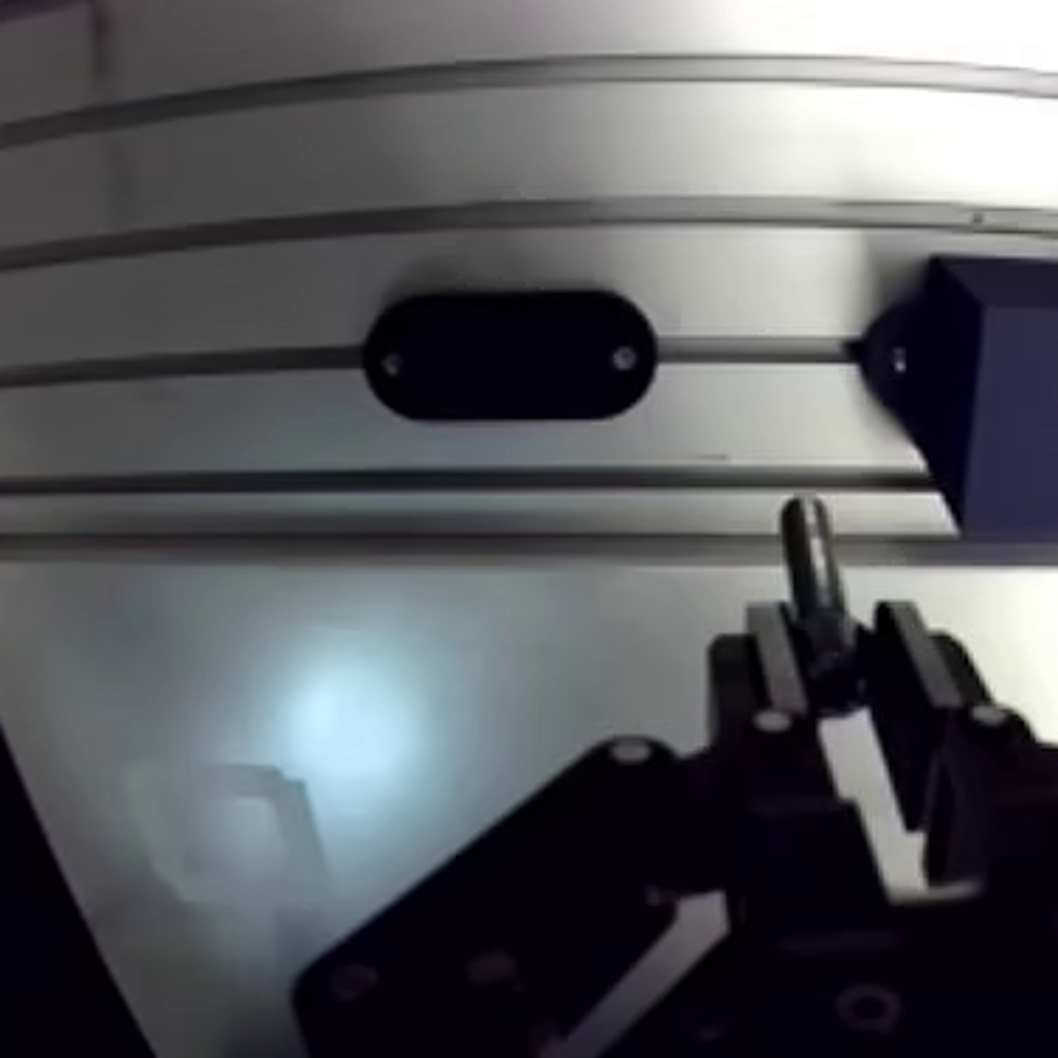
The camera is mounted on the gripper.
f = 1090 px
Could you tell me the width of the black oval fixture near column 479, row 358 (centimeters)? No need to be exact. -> About 4cm across.
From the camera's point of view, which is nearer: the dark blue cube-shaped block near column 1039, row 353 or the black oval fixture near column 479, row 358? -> The dark blue cube-shaped block is closer.
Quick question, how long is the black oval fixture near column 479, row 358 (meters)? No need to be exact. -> About 0.10m.
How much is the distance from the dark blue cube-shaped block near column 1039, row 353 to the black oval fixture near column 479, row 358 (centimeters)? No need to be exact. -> Looks like 18cm.
